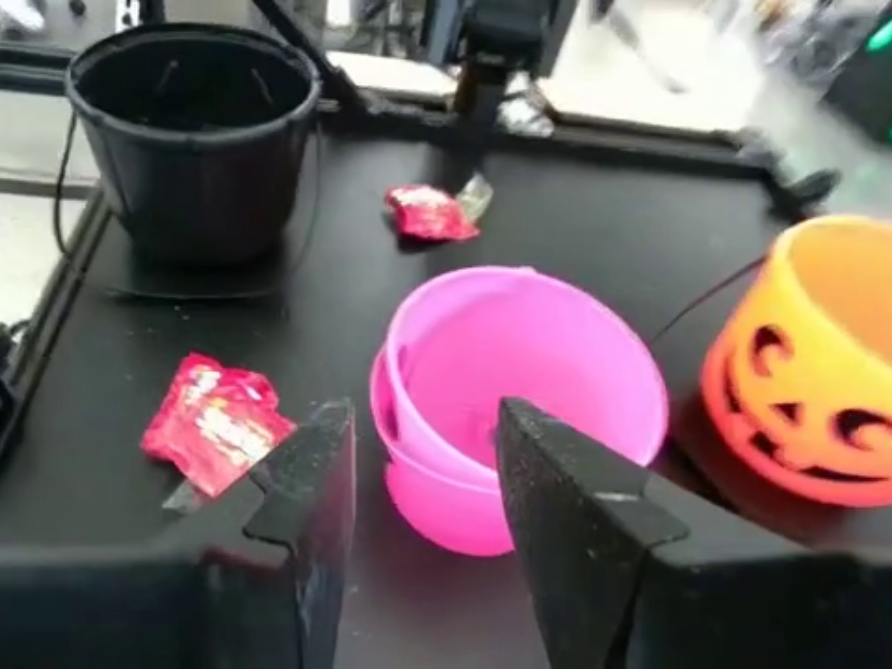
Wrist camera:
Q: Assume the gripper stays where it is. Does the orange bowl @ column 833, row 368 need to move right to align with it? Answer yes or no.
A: No
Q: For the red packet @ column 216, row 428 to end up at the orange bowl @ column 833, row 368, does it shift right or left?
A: Right
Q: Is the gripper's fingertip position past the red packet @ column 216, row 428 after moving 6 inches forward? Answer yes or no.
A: No
